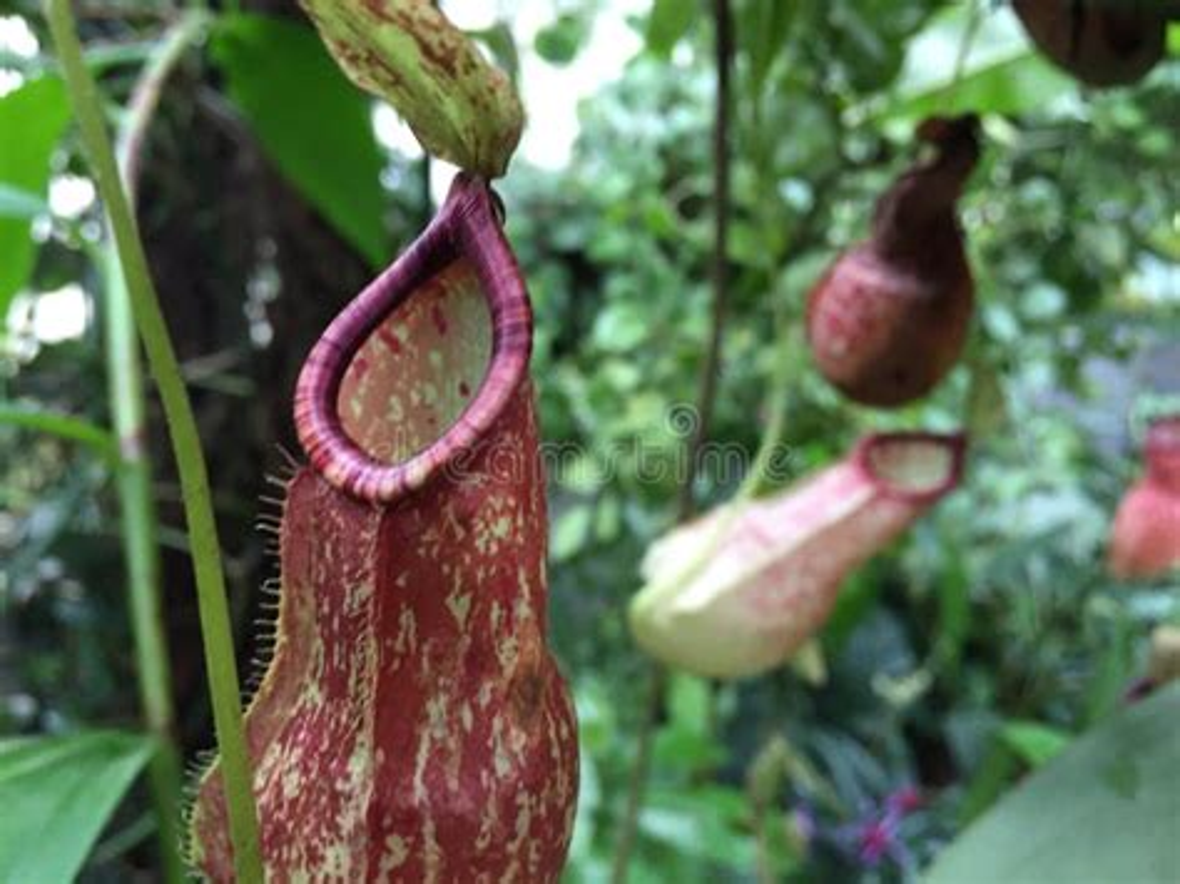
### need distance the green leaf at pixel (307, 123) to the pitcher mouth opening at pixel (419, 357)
19.7 centimeters

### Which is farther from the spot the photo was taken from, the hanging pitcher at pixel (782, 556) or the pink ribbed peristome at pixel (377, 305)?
the hanging pitcher

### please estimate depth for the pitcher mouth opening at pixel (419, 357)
37.3 centimeters

